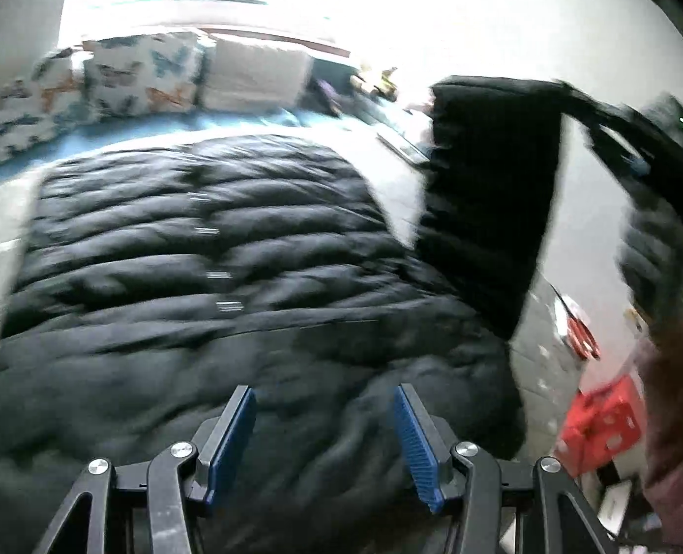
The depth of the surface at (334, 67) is 66.0 in.
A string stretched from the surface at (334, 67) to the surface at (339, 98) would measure 10.2 in.
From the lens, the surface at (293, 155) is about 15.2 in away.
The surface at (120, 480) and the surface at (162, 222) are 9.4 in apart.
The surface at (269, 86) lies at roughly 57.5 in from the camera.
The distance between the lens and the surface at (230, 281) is 9.2 in.
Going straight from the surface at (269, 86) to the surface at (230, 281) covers 66.3 in.
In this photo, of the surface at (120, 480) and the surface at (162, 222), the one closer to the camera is the surface at (120, 480).
